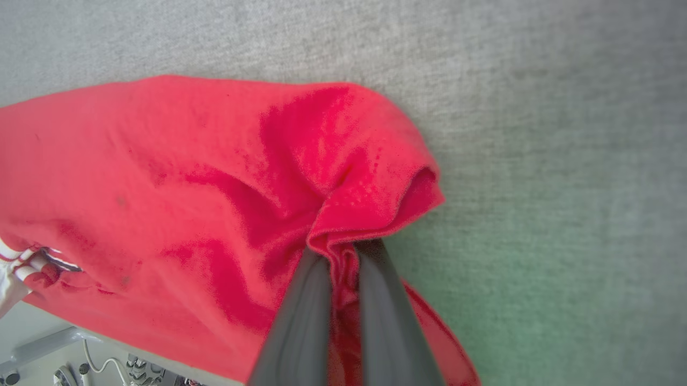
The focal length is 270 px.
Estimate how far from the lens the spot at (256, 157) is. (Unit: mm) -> about 95 mm
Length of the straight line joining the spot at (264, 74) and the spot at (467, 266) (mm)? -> about 100 mm
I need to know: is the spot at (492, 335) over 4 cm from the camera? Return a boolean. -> true
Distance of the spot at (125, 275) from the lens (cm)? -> about 15.2 cm
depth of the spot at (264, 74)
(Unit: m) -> about 0.098 m
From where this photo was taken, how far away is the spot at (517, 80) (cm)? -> about 7.3 cm
